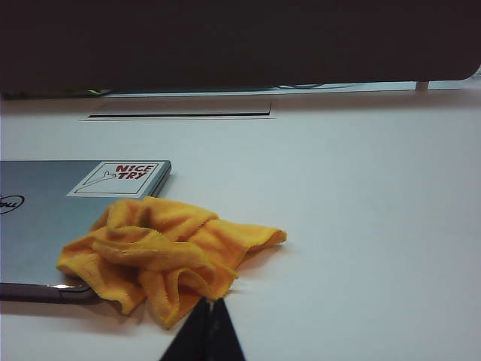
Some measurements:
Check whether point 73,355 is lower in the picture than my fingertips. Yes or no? Yes.
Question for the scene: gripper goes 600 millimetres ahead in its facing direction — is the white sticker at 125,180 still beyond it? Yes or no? No.
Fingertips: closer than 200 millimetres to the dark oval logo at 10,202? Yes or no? No.
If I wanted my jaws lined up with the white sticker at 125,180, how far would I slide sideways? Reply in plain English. For the fingers to line up with the white sticker at 125,180, the hand should shift 144 millimetres to the left.
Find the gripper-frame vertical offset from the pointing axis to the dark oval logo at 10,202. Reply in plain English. The TCP, moving up or down in the gripper's own frame to center on the dark oval logo at 10,202, needs to go 147 millimetres down.
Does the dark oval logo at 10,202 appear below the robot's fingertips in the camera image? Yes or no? No.
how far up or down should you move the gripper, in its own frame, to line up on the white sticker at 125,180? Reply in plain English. The TCP, moving up or down in the tool frame to center on the white sticker at 125,180, needs to go 140 millimetres down.
